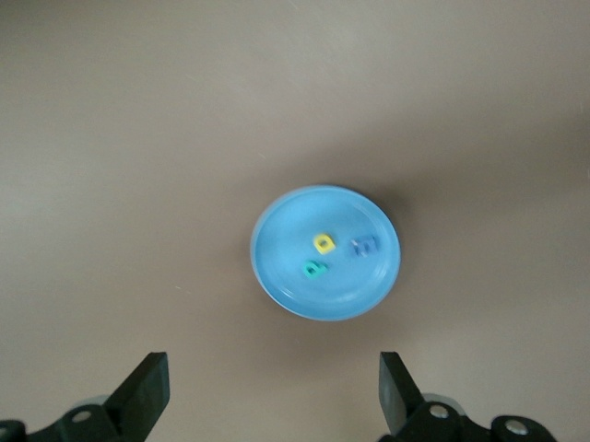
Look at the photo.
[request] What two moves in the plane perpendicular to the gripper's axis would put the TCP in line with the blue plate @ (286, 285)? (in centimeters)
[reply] 0.7cm left; 5.6cm down
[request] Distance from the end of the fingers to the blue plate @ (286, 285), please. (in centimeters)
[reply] about 35.2cm
